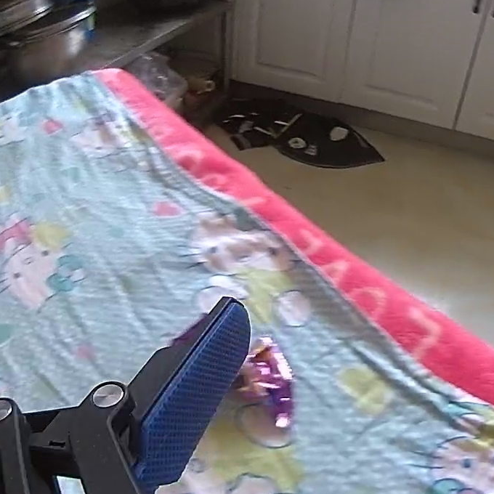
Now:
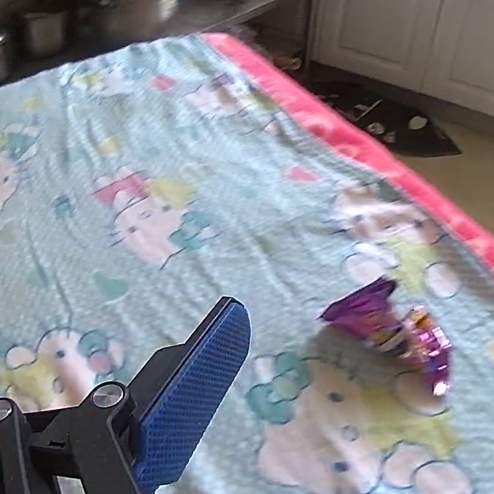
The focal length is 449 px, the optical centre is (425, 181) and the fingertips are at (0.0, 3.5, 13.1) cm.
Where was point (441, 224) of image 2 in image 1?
[295, 250]
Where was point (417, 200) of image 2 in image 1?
[273, 226]
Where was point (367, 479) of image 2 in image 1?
out of view
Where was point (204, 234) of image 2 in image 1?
[75, 276]
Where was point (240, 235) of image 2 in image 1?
[106, 274]
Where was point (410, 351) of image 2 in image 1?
[249, 384]
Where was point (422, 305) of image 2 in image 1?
[268, 336]
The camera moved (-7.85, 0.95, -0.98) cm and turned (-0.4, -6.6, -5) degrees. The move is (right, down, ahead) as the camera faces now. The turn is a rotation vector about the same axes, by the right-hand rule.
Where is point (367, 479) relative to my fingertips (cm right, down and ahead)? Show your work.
Match in image 1: out of view, so can't triangulate
Depth ≈ 19.7 cm
Right of the camera ≈ -3.0 cm
Down from the camera ≈ 15.7 cm
Offset = (right, down, depth) − fingertips = (-3.0, 15.7, 19.7) − (0.0, 3.5, 13.1) = (-3.0, 12.2, 6.6) cm
Is that point where the fingertips would close? no
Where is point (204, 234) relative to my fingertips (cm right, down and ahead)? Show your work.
Match in image 1: (75, 276)
Lens distortion: too large to triangulate
Depth ≈ 29.8 cm
Right of the camera ≈ -16.1 cm
Down from the camera ≈ 3.9 cm
Offset = (right, down, depth) − fingertips = (-16.1, 3.9, 29.8) − (0.0, 3.5, 13.1) = (-16.1, 0.4, 16.7) cm
Is that point where the fingertips would close? no
